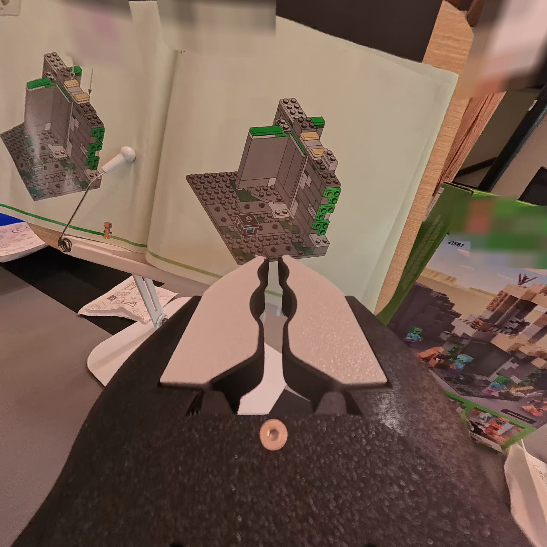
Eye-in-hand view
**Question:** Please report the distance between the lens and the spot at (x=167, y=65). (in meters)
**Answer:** Roughly 0.167 meters.

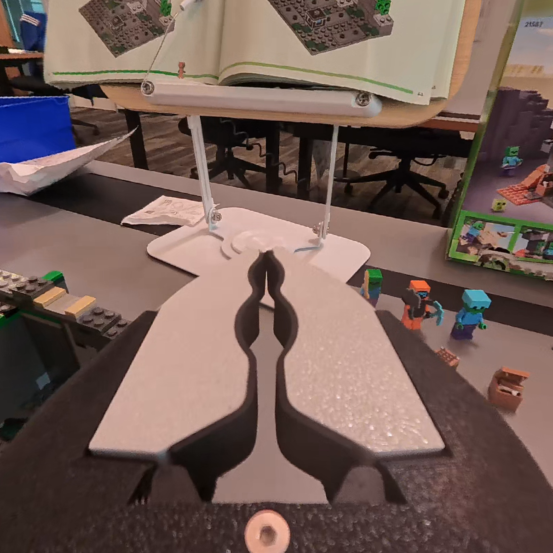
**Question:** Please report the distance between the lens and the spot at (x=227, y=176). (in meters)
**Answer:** Roughly 2.765 meters.

